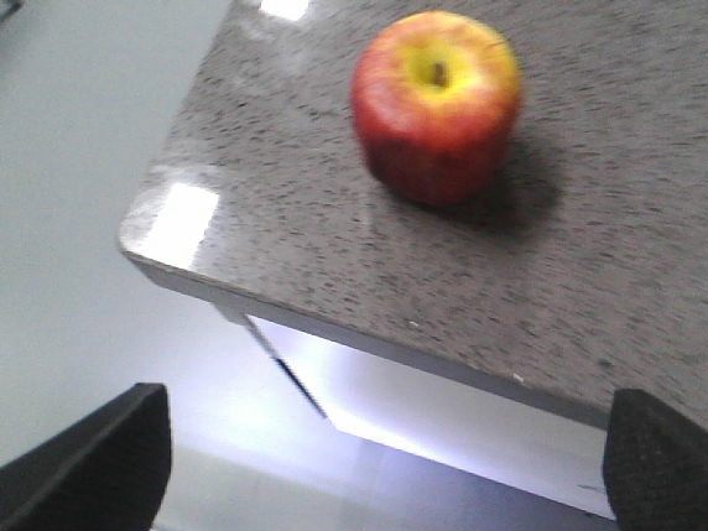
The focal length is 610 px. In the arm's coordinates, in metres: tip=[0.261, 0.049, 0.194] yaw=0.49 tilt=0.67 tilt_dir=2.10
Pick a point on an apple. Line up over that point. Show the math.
Apple: at (436, 79)
Spot straight below the gripper: (397, 465)
Gap right in the image ≈ 0.013 m
Gap up in the image ≈ 0.136 m
Image right, in the arm's axes = (cos(yaw), sin(yaw)) = (cos(0.49), sin(0.49)) = (0.882, 0.471)
Image up, in the arm's axes = (-sin(yaw), cos(yaw)) = (-0.471, 0.882)
Move = gap right · image right + gap up · image up = 0.013 · (0.882, 0.471) + 0.136 · (-0.471, 0.882) = (-0.053, 0.126) m
Target = tip + move = (0.261, 0.049) + (-0.053, 0.126) = (0.208, 0.175) m
Length of the move = √((-0.053)² + 0.126²) = 0.137 m
Lined up already (within 0.02 m)? 0.137 ≥ 0.02, so no
